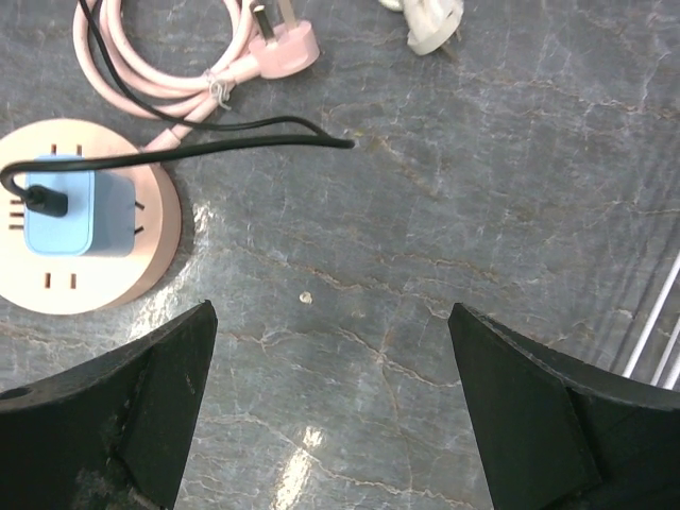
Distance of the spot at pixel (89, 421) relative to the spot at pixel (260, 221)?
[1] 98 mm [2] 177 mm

2

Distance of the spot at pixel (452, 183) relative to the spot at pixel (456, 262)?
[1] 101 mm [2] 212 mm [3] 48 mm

3

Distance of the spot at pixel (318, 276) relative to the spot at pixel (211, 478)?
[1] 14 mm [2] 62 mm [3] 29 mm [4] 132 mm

4

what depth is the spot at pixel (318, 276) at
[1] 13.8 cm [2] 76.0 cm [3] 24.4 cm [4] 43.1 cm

3

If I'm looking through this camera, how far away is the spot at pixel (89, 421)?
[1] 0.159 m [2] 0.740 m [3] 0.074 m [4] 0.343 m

3

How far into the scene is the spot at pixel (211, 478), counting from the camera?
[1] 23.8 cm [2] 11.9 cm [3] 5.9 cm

1

